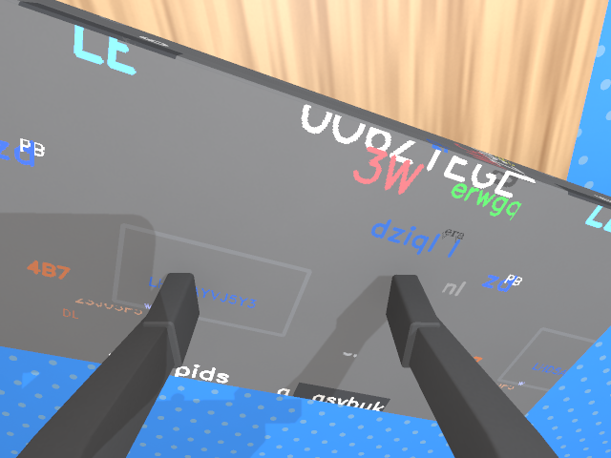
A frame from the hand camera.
Prompt: Tell me the sideways distance I'd have to cover to line up with the spot at <442, 158>.
a. 4 centimeters to the left b. 4 centimeters to the right
Response: b.

Prompt: Tell me the sideways distance I'd have to cover to line up with the spot at <216, 53>.
a. 2 centimeters to the left b. 2 centimeters to the right
Response: a.

Prompt: what correction lines the end effector up with the box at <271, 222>? horizontal and vertical
a. 1 centimeter to the left; 2 centimeters down b. 1 centimeter to the left; 2 centimeters up
Response: b.

Prompt: How far into the scene is the box, counting from the camera?
a. 11 centimeters b. 1 centimeter c. 5 centimeters d. 2 centimeters
Response: a.

Prompt: Quick one: gripper-relative move to the spot at <303, 455>, all three components?
a. 0 centimeters to the right; 14 centimeters down; 3 centimeters forward b. 0 centimeters to the right; 14 centimeters up; 3 centimeters forward
Response: a.

Prompt: Is the spot at <216, 53> still farther away than 1.2 centimeters along the line the tool tip is pointing?
a. Yes b. No
Response: a.

